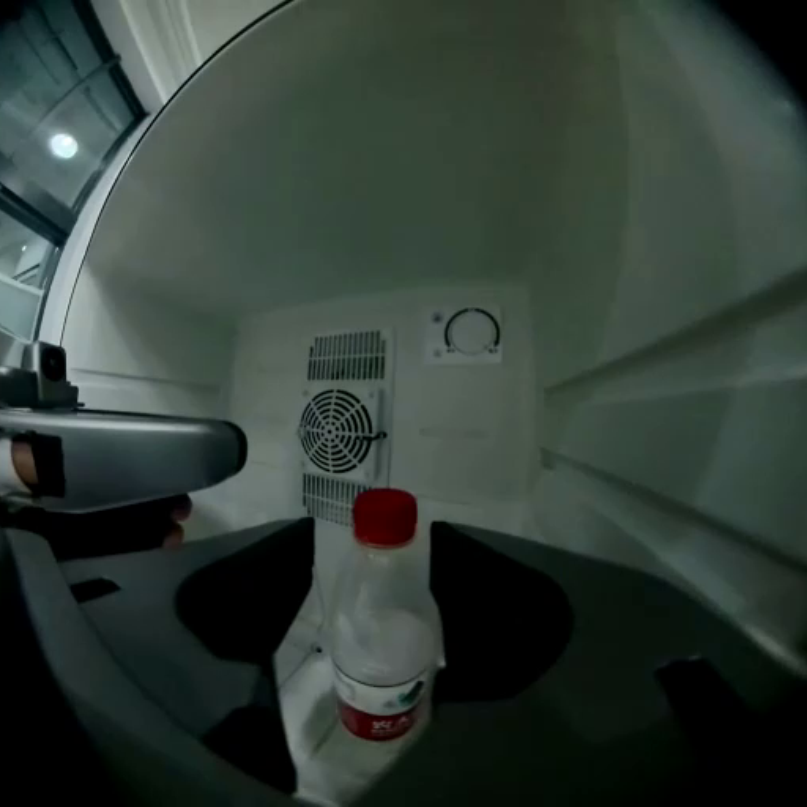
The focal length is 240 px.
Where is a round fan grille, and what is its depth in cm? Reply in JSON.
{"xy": [341, 426], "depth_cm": 22.4}
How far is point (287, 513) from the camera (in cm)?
25.9
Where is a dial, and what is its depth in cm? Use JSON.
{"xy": [472, 331], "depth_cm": 18.6}
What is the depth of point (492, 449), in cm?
17.4
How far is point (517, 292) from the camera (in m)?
0.17
